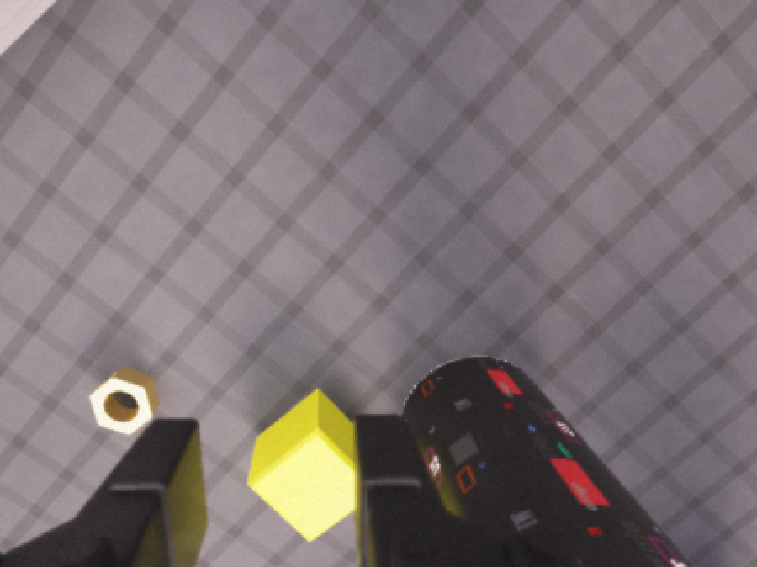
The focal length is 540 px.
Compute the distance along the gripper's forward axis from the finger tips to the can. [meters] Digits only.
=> 0.016
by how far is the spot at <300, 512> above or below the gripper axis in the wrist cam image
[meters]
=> down 0.055
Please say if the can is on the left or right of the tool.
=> right
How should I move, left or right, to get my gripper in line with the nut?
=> left
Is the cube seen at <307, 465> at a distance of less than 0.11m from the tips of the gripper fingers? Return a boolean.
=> true
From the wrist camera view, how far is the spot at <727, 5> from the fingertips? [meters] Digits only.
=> 0.189
